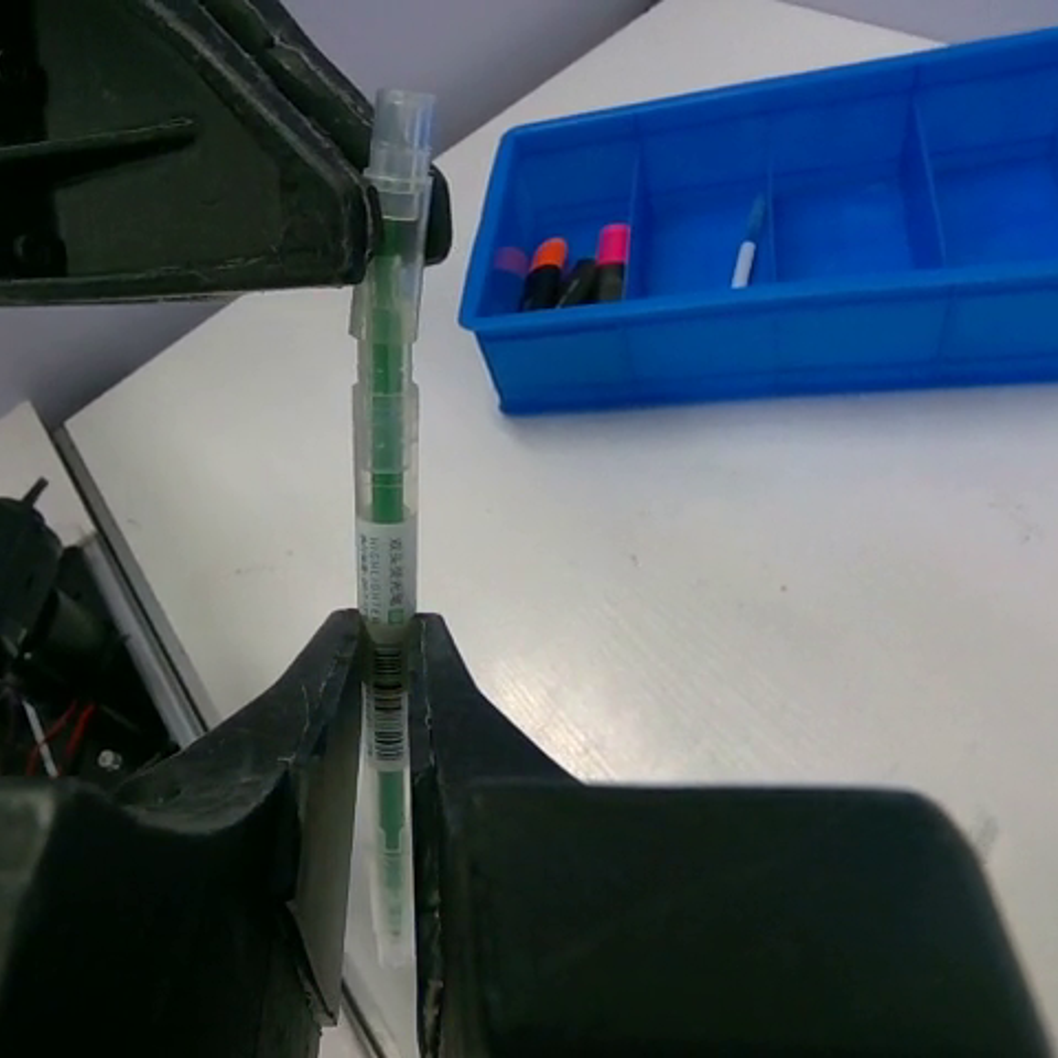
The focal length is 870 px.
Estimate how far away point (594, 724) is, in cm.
42.9
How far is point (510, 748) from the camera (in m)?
0.087
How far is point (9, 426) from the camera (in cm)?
72.1
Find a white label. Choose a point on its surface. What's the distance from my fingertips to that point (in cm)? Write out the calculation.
Where the fingertips would meet: pixel (386, 634), depth: about 14.9 cm
White label: pixel (384, 545), depth: about 13.3 cm
Ahead = object depth - fingertip depth = 13.3 - 14.9 = -1.6 cm
Right of the fingertips: about 0.0 cm
Down from the fingertips: about -1.6 cm
Straight-line distance = sqrt(ahead^2 + right^2 + down^2) = sqrt((-1.6)^2 + 0.0^2 + (-1.6)^2) = 2.3 cm
